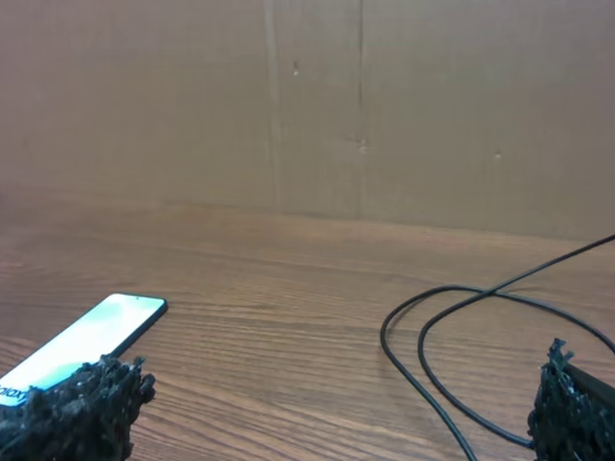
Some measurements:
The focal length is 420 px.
**distance from pixel (162,240) to pixel (67,421) in centimetres? Roughly is fine. Digits only.**
59

**Pixel (59,228) or pixel (67,421), farther from camera?**
pixel (59,228)

**How far into the scene is pixel (222,405), counting from the camera in centimetres? Roughly is fine. Digits only.**
34

**Range to pixel (222,213) in centimetres? Roughly is fine. Digits only.**
72

**how far apart pixel (59,228) and pixel (222,213)
[centimetres] Roughly is fine. Digits only.**
26

**Please determine whether pixel (504,158) is closer to the camera than pixel (162,240). Answer yes or no.**
yes

